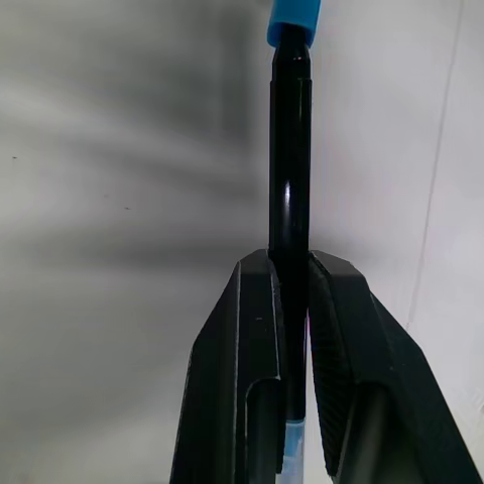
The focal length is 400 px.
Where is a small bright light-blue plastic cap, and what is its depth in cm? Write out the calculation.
Location: (300, 14)
Opposite edges: (269, 23), (316, 23)
Size in pixels = 316 − 269 = 47 px
Physical size ≈ 1.1 cm
Depth = focal length × physical size / size in pixels = 400 × 1.1 / 47 = 9.4 cm
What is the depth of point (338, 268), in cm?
8.4
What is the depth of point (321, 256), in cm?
9.3
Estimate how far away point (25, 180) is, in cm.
10.2
